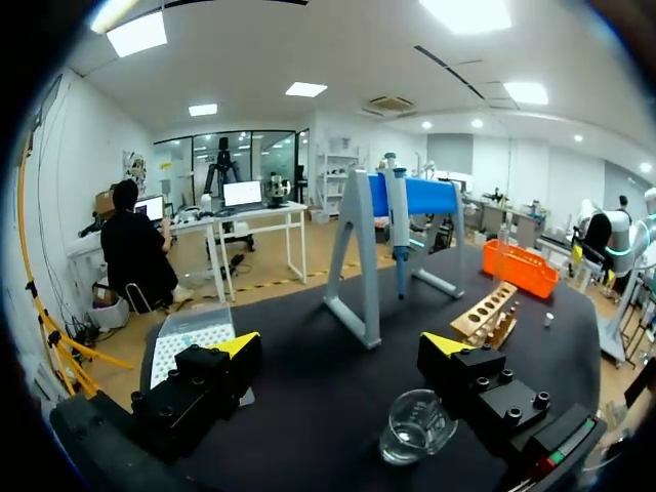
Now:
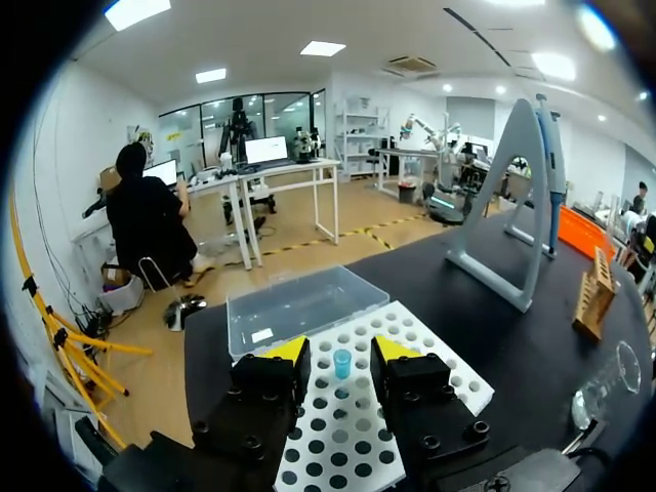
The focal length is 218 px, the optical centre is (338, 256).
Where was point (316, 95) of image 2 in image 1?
[302, 133]
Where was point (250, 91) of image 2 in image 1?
[240, 127]
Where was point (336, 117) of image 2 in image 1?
[318, 157]
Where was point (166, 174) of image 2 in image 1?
[153, 209]
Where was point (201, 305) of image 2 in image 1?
hidden
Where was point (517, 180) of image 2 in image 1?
[490, 213]
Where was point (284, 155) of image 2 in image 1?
[258, 199]
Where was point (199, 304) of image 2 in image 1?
hidden
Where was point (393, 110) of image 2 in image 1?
[373, 149]
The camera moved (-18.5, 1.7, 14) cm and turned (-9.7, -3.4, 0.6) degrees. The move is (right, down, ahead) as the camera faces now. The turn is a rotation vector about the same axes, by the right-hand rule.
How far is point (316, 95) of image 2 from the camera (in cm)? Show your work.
Same point in image 1: (302, 133)
Lens distortion: too large to triangulate
Depth by eye ≈ 453.1 cm
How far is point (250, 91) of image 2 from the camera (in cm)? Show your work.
Same point in image 1: (240, 127)
Lens distortion: too large to triangulate
Depth by eye ≈ 386.7 cm
